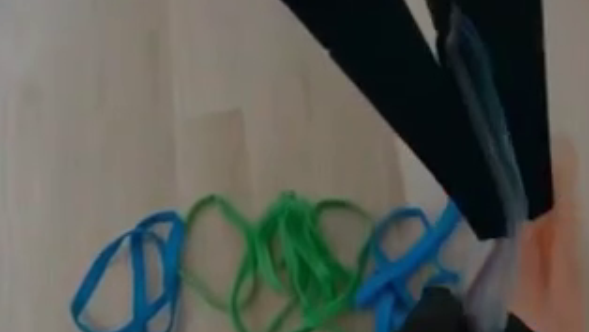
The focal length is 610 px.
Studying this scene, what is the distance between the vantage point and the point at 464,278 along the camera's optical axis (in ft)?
0.961

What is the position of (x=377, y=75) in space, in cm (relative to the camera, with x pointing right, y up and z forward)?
(1.1, 1.1, 7.6)

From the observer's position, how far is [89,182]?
386 millimetres

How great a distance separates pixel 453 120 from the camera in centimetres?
7.8

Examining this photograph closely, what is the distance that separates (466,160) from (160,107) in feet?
1.078

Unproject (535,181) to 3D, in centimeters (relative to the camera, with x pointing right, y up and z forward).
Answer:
(3.4, -0.2, 8.1)

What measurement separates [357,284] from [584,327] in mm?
114

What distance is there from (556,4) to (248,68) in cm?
18.5

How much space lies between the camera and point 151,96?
1.298ft

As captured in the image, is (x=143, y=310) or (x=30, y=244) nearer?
(x=143, y=310)

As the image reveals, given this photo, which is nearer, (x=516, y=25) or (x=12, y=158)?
(x=516, y=25)

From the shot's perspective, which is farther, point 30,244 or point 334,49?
point 30,244

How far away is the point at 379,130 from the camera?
33.9cm

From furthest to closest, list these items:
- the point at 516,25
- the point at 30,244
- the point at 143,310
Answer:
the point at 30,244 > the point at 143,310 > the point at 516,25

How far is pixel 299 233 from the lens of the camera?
323 millimetres

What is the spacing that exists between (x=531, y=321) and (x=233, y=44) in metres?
0.241

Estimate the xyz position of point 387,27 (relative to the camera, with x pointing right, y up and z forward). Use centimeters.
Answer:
(1.1, 1.7, 7.4)

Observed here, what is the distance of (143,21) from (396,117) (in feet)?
1.209

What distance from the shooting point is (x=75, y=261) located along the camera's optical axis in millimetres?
369

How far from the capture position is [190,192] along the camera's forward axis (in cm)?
36.2

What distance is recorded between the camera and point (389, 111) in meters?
0.077

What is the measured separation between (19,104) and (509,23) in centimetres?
40.4

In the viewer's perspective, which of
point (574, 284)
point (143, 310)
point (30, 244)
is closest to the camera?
point (574, 284)
